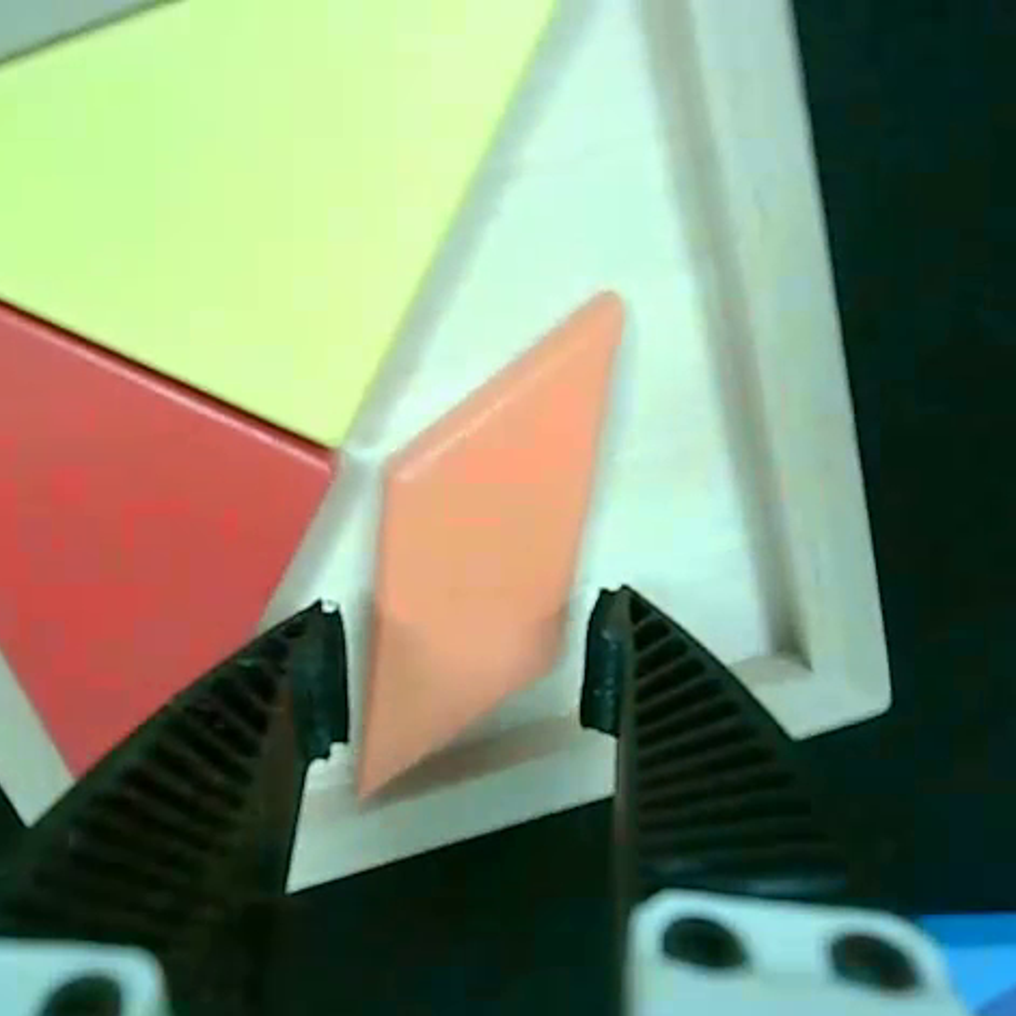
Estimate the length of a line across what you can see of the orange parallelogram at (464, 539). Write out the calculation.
Actual span: about 2.9 cm
Endpoints: (378, 523), (577, 562)
Span in the image = sqrt((577 - 378)^2 + (562 - 523)^2) = 203 px
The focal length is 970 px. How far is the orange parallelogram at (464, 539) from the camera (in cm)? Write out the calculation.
Distance from the camera = focal length * actual span / span in the image = 970 * 2.9 / 203 = 13.9 cm
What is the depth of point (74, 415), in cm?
12.2
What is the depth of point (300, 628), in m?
0.126
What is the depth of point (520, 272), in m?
0.123
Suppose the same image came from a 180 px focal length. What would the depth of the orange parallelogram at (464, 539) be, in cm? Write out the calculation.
Distance from the camera = focal length * actual span / span in the image = 180 * 2.9 / 203 = 2.6 cm
